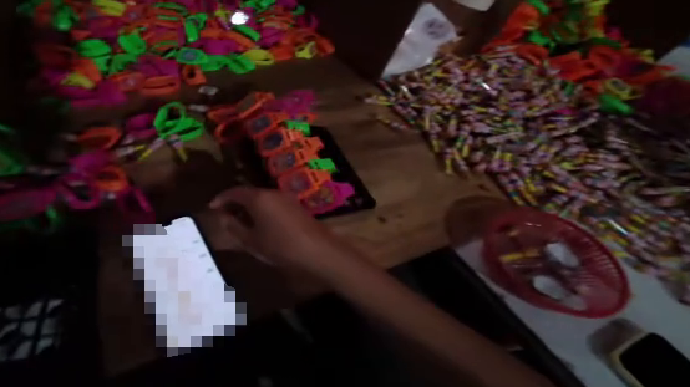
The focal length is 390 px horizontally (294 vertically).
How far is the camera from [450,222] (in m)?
0.540

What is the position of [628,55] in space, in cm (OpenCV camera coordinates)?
(54.1, -35.2, 77.5)

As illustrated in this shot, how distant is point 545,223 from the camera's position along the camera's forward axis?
1.898 ft

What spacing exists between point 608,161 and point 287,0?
661 millimetres

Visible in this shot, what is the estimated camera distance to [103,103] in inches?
19.60

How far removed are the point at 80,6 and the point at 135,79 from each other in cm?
21.1

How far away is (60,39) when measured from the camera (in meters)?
0.474

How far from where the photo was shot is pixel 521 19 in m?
0.695

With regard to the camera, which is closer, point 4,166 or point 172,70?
point 4,166

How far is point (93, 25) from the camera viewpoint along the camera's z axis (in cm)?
50.6

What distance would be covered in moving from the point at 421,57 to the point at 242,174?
411 mm

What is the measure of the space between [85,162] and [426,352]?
40.6cm

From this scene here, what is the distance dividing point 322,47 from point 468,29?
0.965ft

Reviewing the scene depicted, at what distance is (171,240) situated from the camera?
414mm

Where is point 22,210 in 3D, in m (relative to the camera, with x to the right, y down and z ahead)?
(-0.321, 0.026, 0.372)

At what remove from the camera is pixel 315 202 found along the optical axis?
40.5cm

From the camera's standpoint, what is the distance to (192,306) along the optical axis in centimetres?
38.6

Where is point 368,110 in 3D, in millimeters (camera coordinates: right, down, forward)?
(39, -178, 632)

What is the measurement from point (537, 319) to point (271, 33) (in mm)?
653

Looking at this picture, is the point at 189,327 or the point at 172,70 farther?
the point at 172,70
